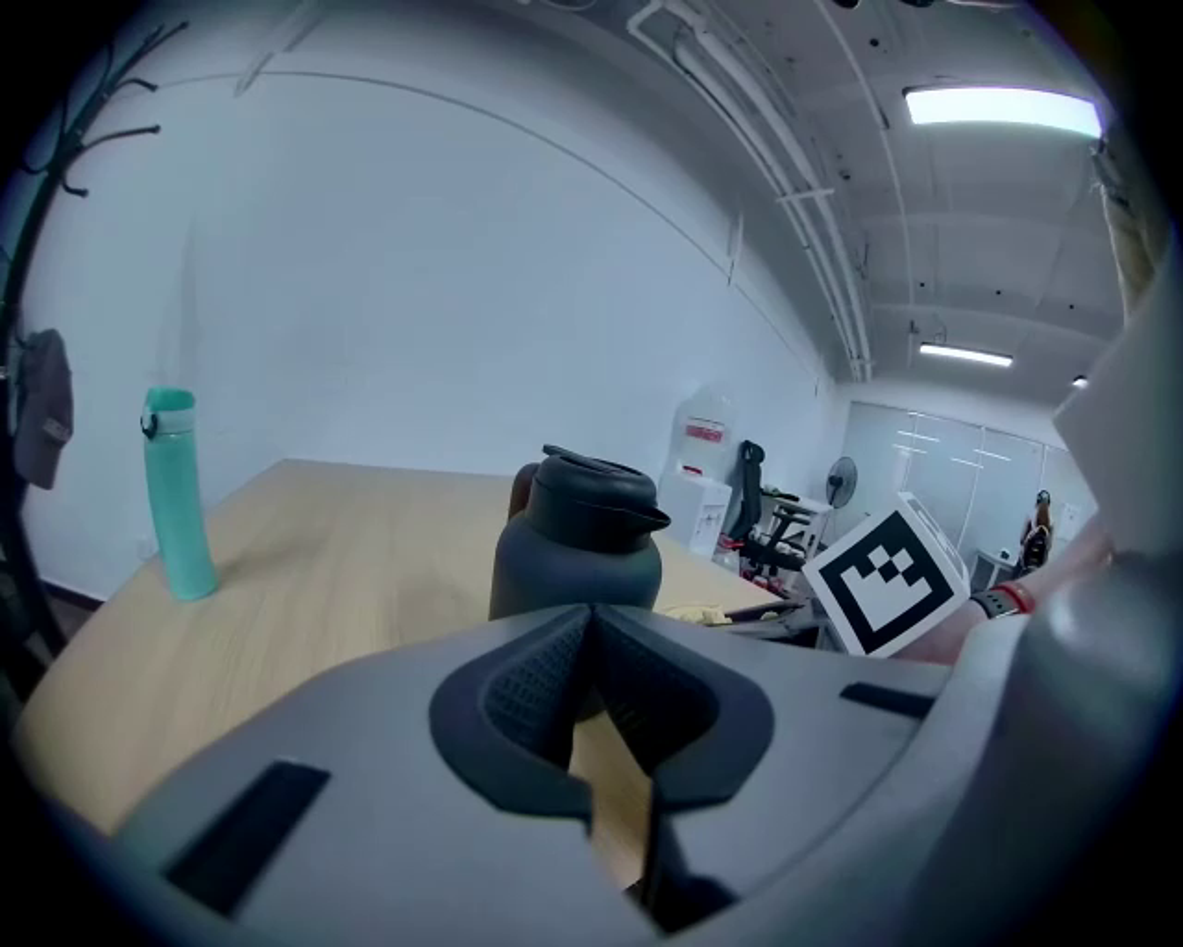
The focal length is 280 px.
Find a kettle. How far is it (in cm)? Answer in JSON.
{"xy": [577, 541], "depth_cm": 18.6}
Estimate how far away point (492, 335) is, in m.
0.940
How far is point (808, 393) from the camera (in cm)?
278.6
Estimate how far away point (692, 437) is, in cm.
151.2
